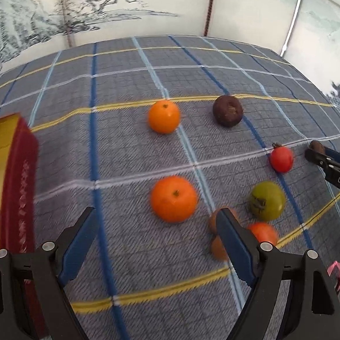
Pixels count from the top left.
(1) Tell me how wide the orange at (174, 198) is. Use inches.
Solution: 1.6 in
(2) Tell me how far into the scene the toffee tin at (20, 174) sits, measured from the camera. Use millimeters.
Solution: 136 mm
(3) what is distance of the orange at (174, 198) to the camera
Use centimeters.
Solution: 13.4 cm
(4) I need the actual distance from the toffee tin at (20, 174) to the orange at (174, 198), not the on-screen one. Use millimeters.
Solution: 147 mm
